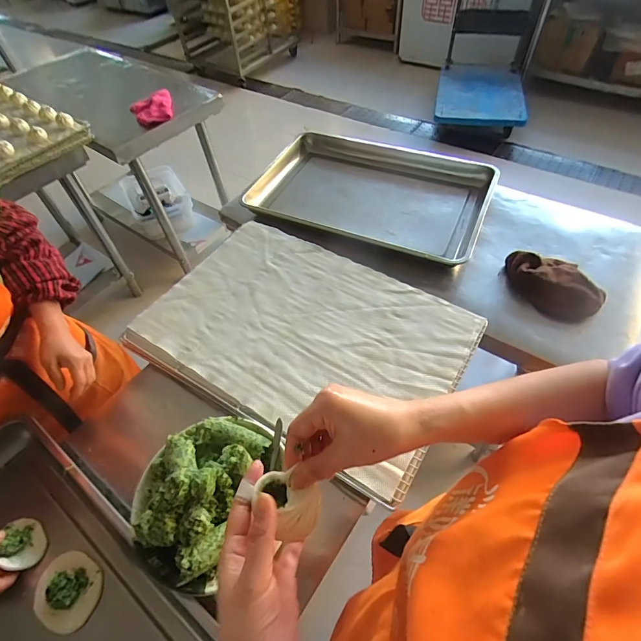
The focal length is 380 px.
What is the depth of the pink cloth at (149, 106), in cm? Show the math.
Opposite edges: (136, 120), (172, 100)
Physical span ~ 13.4 cm
Span in pixels = sqrt((172 - 136)**2 + (120 - 100)**2) = 41 px
Depth = focal length * physical span / span in pixels = 380 * 13.4 / 41 = 124.2 cm
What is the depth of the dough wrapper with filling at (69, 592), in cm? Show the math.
Opposite edges: (69, 551), (69, 634)
Physical span ~ 11.4 cm
Span in pixels = 634 - 551 = 83 px
Depth = focal length * physical span / span in pixels = 380 * 11.4 / 83 = 52.2 cm
